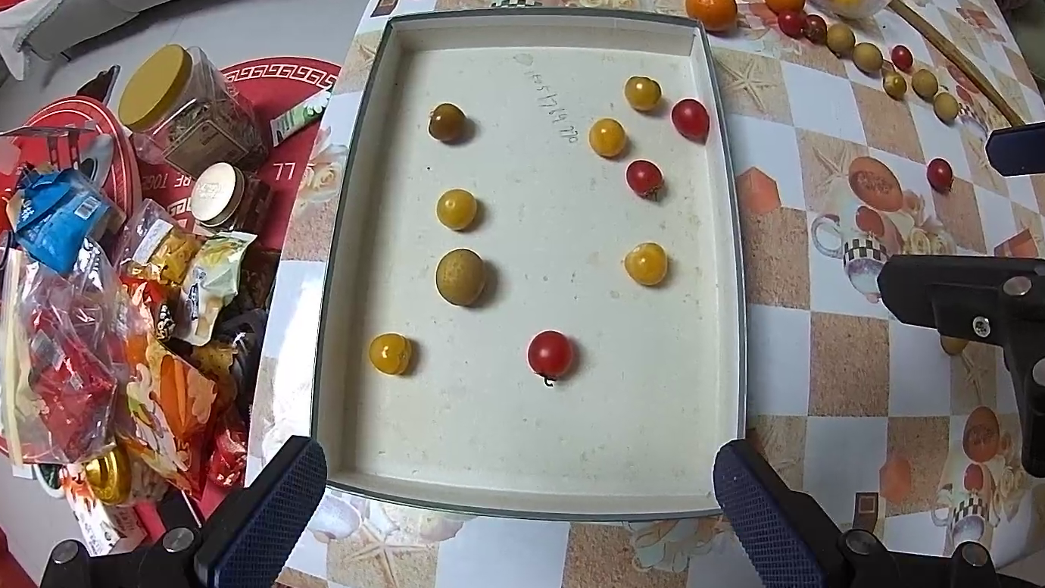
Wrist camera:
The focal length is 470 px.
> After a left-right flip of the image, is the yellow cherry tomato at <388, 350> to the left or right of the red cherry tomato at <548, 354>?
Right.
> To separate the red cherry tomato at <548, 354> from the yellow cherry tomato at <388, 350> by inserting the gripper between them, on which side of the red cherry tomato at <548, 354> does it enter in the image, right or left?
Left.
